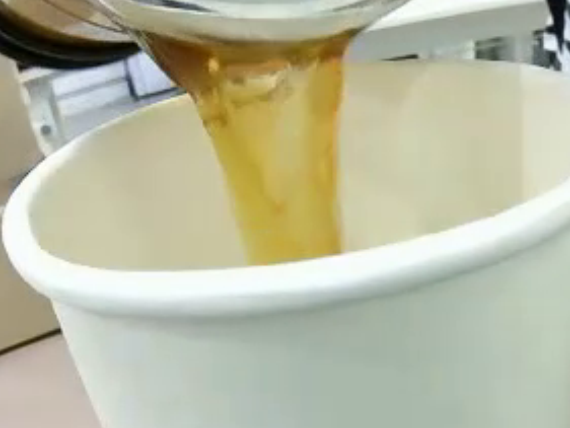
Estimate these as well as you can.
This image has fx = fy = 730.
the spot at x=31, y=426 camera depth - 0.378m
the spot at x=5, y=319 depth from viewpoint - 0.463m
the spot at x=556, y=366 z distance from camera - 0.074m
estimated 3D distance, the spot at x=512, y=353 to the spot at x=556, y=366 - 0.010m
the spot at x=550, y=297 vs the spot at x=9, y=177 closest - the spot at x=550, y=297
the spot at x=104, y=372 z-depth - 0.073m
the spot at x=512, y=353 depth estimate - 0.068m
